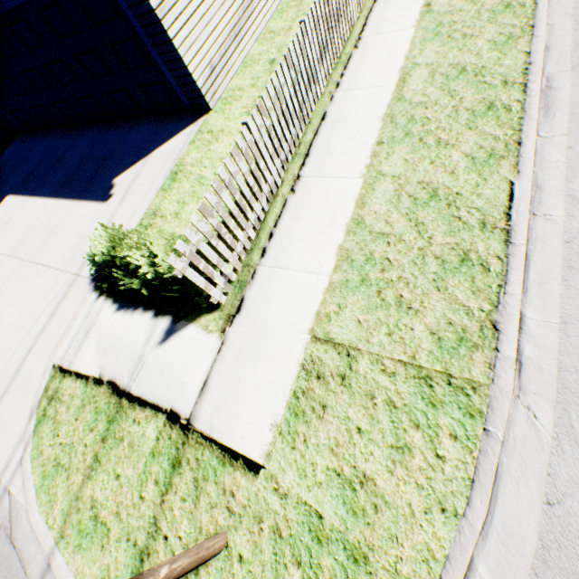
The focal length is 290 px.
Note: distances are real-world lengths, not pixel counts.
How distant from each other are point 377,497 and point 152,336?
366 centimetres

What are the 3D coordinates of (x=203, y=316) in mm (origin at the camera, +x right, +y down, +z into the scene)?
(-1295, 400, 4340)

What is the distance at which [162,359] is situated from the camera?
4.23 m

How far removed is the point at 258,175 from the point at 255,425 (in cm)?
358

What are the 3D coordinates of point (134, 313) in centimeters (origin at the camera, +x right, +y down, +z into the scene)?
(-260, 40, 486)

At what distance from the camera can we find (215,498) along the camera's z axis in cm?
316

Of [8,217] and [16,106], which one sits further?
[16,106]

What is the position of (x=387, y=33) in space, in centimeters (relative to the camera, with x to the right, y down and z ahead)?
(206, -538, 607)

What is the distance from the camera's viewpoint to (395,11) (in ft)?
20.8

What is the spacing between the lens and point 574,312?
9.62 feet

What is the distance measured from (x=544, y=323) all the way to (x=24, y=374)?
7.72 meters

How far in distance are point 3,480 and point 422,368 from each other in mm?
6151

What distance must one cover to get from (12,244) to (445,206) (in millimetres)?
10131

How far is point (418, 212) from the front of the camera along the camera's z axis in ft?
12.8

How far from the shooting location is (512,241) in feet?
10.9

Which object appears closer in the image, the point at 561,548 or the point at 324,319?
the point at 561,548

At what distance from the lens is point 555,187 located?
356 centimetres

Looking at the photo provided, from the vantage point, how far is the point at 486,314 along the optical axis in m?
3.09

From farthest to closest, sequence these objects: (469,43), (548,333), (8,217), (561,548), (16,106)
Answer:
(16,106) → (8,217) → (469,43) → (548,333) → (561,548)

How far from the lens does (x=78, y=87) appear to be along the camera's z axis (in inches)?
325

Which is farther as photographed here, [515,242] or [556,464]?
[515,242]

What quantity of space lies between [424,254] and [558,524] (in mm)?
2695

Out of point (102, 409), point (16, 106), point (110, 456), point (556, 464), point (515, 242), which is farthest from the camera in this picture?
point (16, 106)
